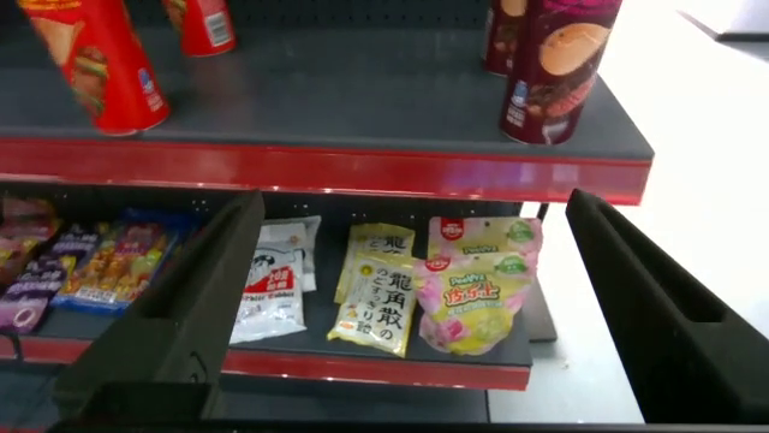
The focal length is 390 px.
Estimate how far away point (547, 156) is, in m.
0.333
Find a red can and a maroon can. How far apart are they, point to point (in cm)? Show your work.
Red can: pixel (84, 29), depth ≈ 29.3 cm
Maroon can: pixel (567, 24), depth ≈ 27.2 cm
Gap in the image plane ≈ 35.3 cm
Depth gap = 29.3 - 27.2 = 2.1 cm
Distance = √(gap in the image plane² + depth gap²) = √(35.3² + 2.1²) = 35.4 cm
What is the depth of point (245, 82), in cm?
43.6
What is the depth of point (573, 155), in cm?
33.2
